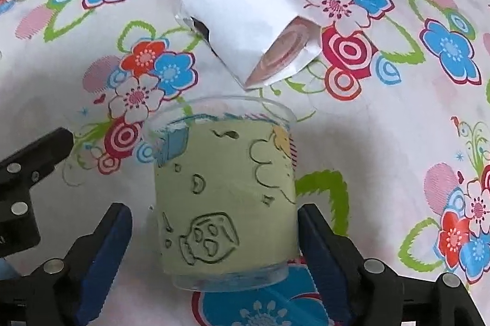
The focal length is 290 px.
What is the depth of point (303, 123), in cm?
18.4
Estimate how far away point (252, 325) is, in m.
0.132
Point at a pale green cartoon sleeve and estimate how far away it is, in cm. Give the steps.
Position in the image: (227, 195)
Edge pixels: (218, 120), (232, 272)
Span in the image = √((232 - 218)² + (272 - 120)²) = 153 px
Real span ≈ 5.7 cm
Depth = focal length · real span / span in the image = 290 · 5.7 / 153 = 10.8 cm
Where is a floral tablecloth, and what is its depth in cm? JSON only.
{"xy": [425, 115], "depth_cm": 17.7}
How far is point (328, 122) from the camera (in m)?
0.183
